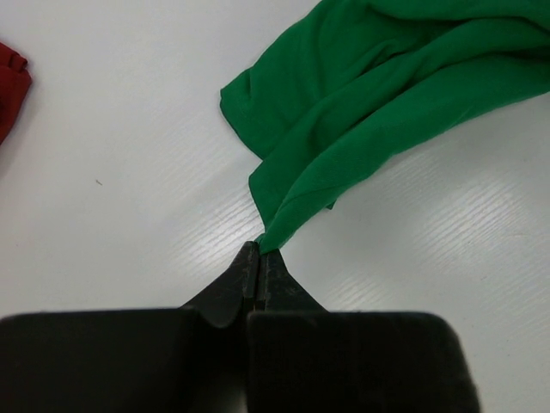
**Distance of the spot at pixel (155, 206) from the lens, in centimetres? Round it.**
28 cm

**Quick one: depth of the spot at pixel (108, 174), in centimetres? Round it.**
28 cm

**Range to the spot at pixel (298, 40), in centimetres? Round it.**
24 cm

